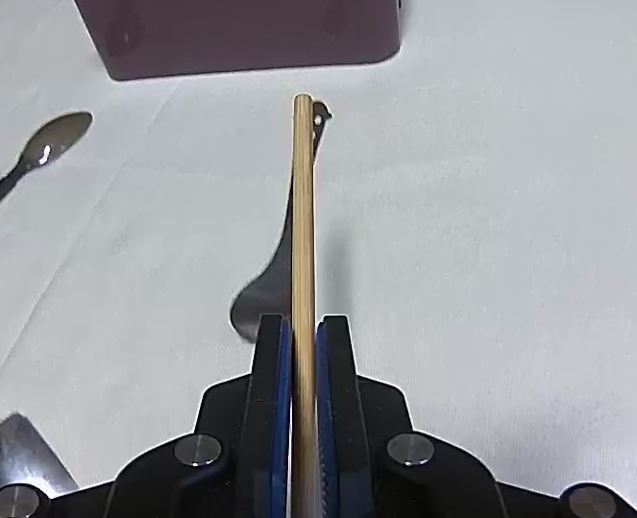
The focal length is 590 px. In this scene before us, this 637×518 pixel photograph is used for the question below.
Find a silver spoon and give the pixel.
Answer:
(279, 270)

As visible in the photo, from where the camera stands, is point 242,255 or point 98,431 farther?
point 242,255

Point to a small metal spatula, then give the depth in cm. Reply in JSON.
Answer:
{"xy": [13, 456], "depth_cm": 18.7}

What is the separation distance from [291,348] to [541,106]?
202mm

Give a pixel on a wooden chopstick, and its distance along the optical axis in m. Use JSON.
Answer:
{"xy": [305, 222], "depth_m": 0.140}

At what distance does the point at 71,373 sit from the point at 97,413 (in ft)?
0.073

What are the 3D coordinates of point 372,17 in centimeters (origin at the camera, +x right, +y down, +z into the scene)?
(2.8, -12.1, 28.0)

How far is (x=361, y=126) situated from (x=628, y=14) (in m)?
0.193

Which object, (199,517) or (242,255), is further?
(242,255)

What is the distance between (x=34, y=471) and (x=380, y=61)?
0.838ft

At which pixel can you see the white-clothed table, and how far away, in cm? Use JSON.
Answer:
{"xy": [548, 203], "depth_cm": 22.5}

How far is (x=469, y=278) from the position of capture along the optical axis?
0.210 m

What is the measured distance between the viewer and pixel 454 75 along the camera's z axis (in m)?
0.286

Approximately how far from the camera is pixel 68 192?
274 mm

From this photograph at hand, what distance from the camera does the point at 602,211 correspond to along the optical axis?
217mm

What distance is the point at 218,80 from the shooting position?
0.315m

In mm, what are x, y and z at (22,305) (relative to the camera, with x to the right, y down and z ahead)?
(-126, 23, 231)

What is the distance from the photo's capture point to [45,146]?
0.302 m

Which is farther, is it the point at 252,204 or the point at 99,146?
the point at 99,146

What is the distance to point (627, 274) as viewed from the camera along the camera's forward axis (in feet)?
0.649

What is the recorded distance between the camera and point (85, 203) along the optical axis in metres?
0.267

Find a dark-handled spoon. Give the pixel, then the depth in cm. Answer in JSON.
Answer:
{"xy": [0, 193], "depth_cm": 28.2}
